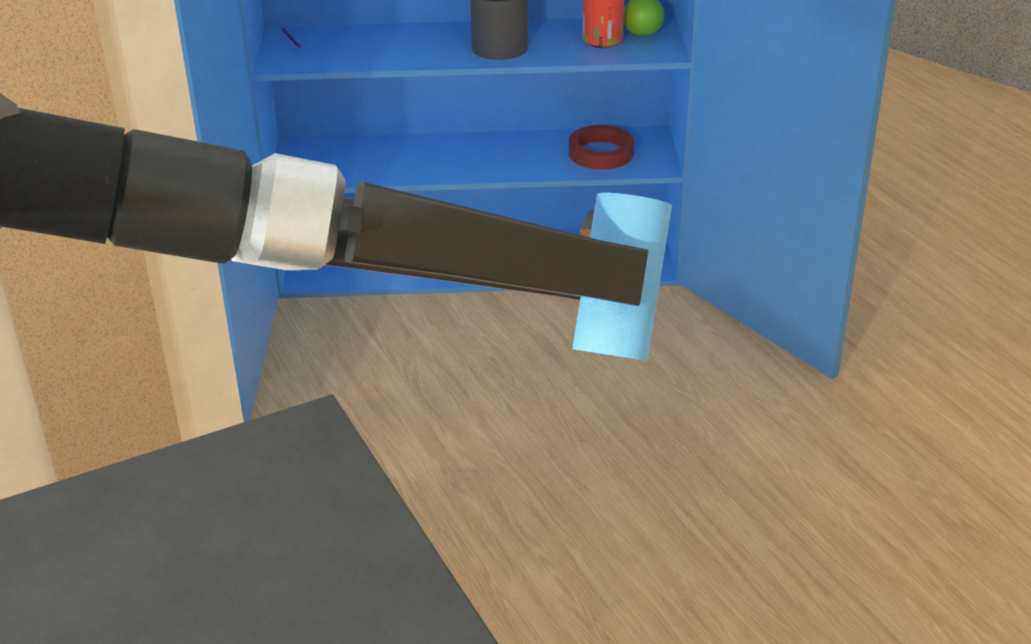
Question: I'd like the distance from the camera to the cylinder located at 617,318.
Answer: 21.8 inches

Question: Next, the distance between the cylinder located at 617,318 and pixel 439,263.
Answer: 3.4 inches

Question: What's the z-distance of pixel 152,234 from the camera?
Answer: 19.5 inches

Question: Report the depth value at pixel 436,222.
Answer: 19.7 inches

